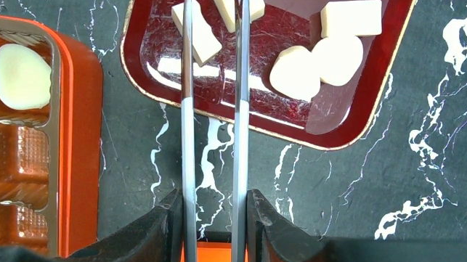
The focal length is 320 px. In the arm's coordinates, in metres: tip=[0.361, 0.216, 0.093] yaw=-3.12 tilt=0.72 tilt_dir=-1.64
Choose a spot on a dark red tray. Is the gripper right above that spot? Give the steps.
Dark red tray: pixel (324, 123)
Going straight down, the gripper lands at: (210, 166)
Gap right in the picture ≈ 0.082 m
Gap up in the picture ≈ 0.030 m
Picture right, in the arm's axes = (cos(yaw), sin(yaw)) = (cos(-3.12), sin(-3.12)) = (-1.000, -0.022)
Picture up, in the arm's axes = (-sin(yaw), cos(yaw)) = (0.022, -1.000)
Move = gap right × picture right + gap up × picture up = 0.082 × (-1.000, -0.022) + 0.030 × (0.022, -1.000) = (-0.081, -0.032) m
Goal = tip + move = (0.361, 0.216) + (-0.081, -0.032) = (0.280, 0.184) m
Length of the move = √((-0.081)² + (-0.032)²) = 0.087 m
Lined up (within 0.02 m)? 0.087 ≥ 0.02, so no
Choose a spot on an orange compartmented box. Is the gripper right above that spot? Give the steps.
Orange compartmented box: pixel (11, 159)
Going straight down, the gripper lands at: (210, 166)
Gap right in the picture ≈ -0.122 m
Gap up in the picture ≈ 0.012 m
Picture right, in the arm's axes = (cos(yaw), sin(yaw)) = (cos(-3.12), sin(-3.12)) = (-1.000, -0.022)
Picture up, in the arm's axes = (-sin(yaw), cos(yaw)) = (0.022, -1.000)
Move = gap right × picture right + gap up × picture up = -0.122 × (-1.000, -0.022) + 0.012 × (0.022, -1.000) = (0.122, -0.009) m
Goal = tip + move = (0.361, 0.216) + (0.122, -0.009) = (0.483, 0.207) m
Length of the move = √(0.122² + (-0.009)²) = 0.122 m
Lined up (within 0.02 m)? 0.122 ≥ 0.02, so no
